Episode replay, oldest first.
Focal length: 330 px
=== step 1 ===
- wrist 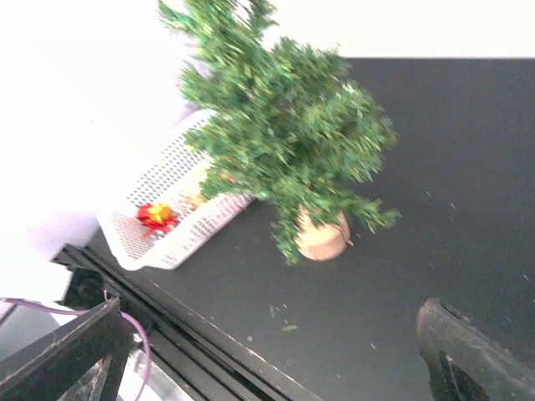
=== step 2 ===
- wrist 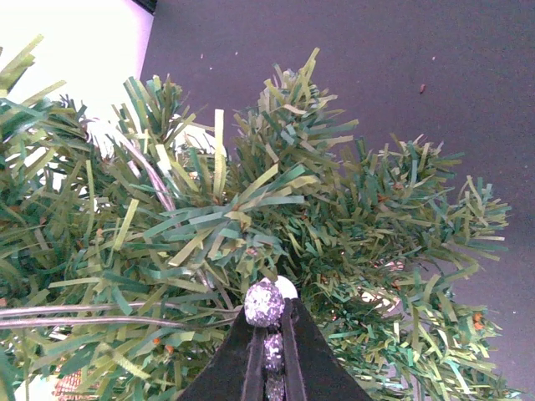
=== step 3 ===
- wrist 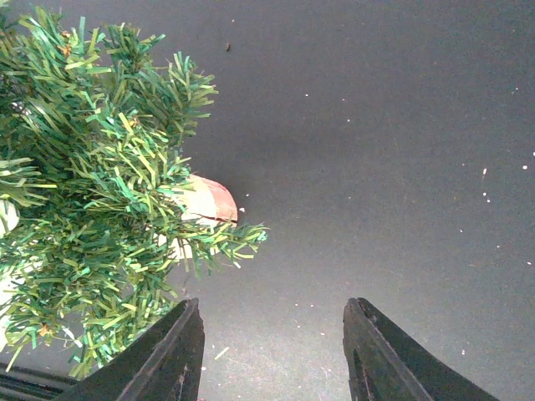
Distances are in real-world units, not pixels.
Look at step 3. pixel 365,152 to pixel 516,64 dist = 15.2 cm
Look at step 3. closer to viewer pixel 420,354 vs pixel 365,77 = Pixel 420,354
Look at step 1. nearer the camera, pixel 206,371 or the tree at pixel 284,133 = The tree at pixel 284,133
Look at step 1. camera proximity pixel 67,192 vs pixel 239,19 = Pixel 239,19
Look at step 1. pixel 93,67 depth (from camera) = 77.2 cm
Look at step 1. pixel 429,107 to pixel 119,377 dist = 68.8 cm
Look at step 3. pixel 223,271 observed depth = 38.5 cm
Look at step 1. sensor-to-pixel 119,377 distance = 9.0 cm
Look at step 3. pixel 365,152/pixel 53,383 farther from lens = Pixel 53,383
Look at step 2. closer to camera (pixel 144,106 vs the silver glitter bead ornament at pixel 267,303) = The silver glitter bead ornament at pixel 267,303
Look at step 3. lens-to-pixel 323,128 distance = 35.9 cm
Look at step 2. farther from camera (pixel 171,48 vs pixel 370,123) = Pixel 171,48
